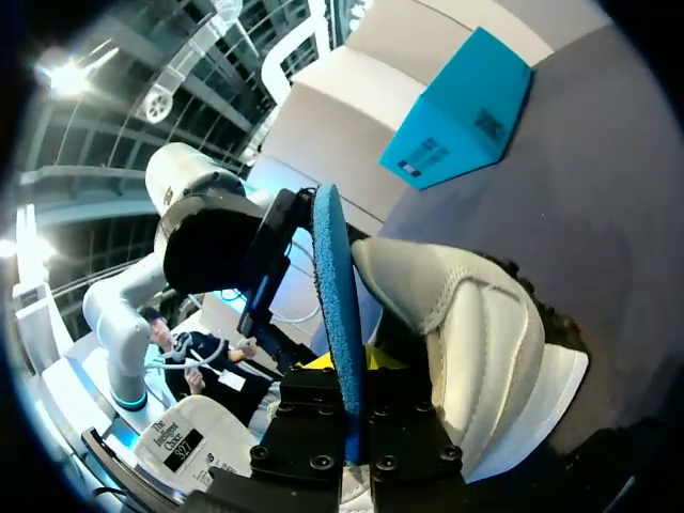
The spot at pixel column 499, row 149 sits 23.9 centimetres from the camera.
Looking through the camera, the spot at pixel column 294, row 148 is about 164.6 centimetres away.
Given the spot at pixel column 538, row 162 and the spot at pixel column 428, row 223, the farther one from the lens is the spot at pixel column 428, row 223.
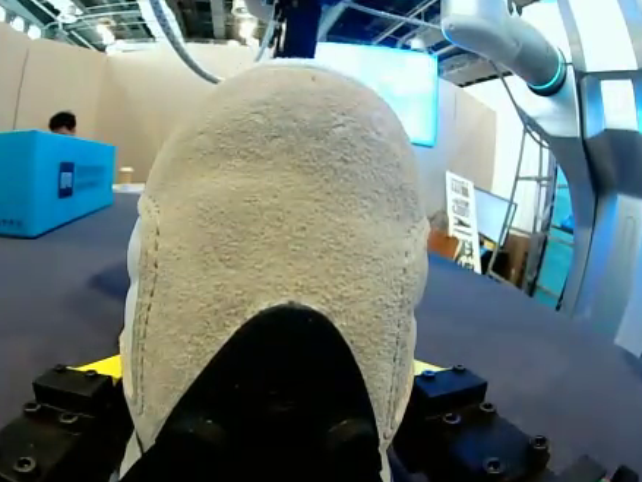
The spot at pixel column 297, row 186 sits 6.2 centimetres from the camera.
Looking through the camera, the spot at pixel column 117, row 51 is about 192.9 centimetres away.
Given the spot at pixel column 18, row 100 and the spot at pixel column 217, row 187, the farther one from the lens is the spot at pixel column 18, row 100.
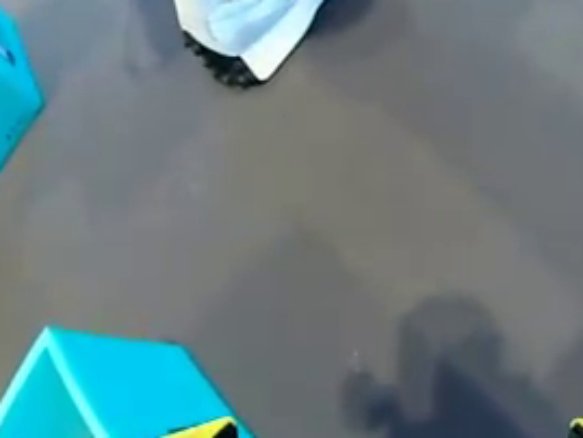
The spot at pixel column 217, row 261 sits 37.5 centimetres from the camera.
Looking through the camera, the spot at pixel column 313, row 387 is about 31.5 centimetres away.
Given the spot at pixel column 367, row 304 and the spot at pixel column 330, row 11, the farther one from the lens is the spot at pixel column 330, row 11.
